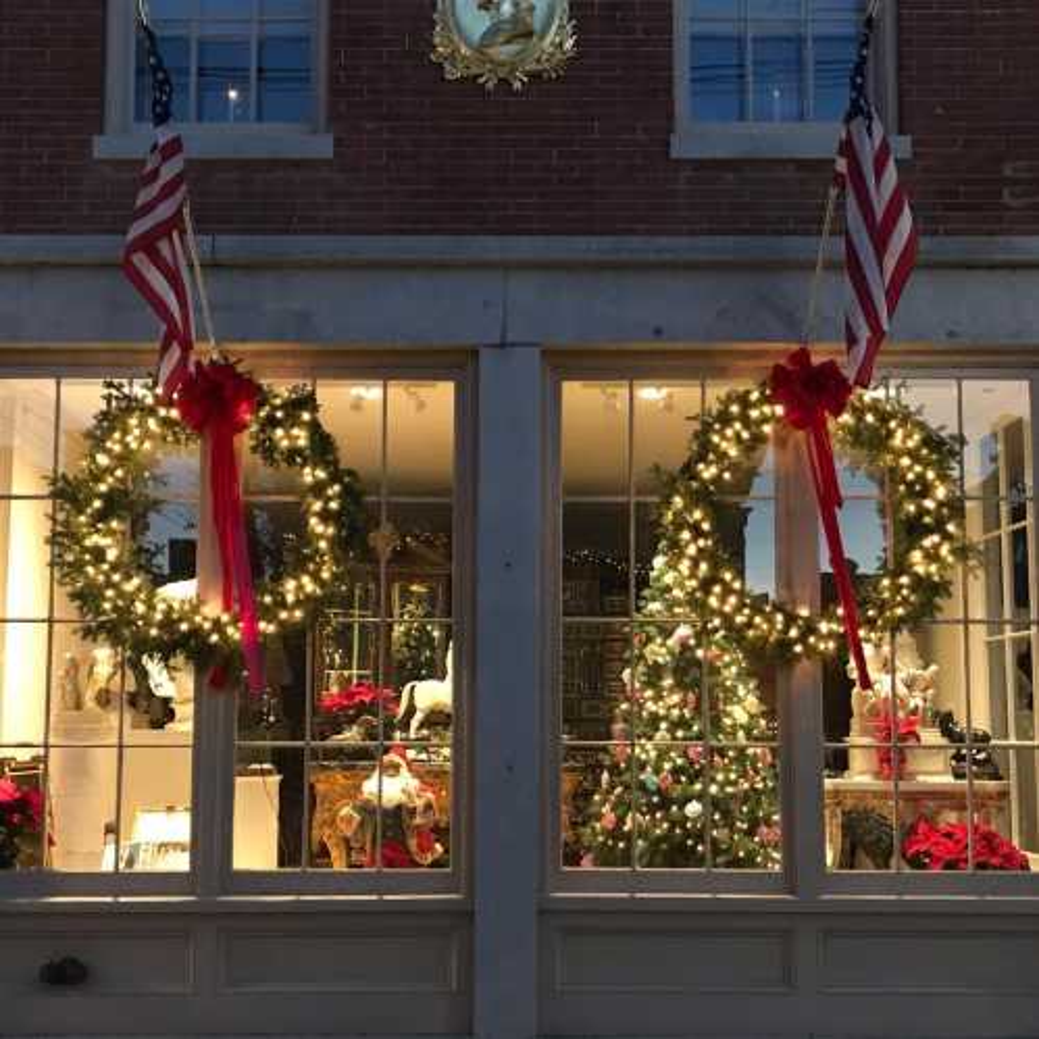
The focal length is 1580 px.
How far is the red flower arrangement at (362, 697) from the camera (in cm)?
774.2
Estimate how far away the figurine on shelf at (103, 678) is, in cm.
775.4
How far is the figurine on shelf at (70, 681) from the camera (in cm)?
773.8
